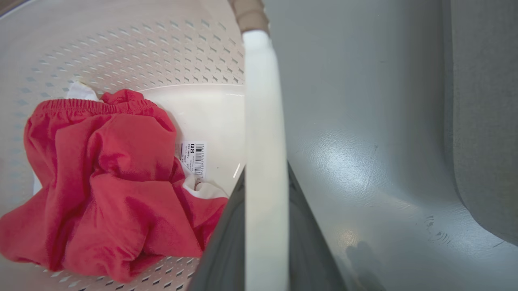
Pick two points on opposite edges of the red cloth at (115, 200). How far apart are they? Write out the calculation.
Real size ≈ 15.4 cm
Edges: (95, 275), (144, 99)
Size in pixels = √((144 − 95)² + (275 − 99)²) = 183 px
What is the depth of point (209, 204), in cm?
18.8
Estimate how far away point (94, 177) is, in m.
0.152
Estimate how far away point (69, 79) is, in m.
0.183
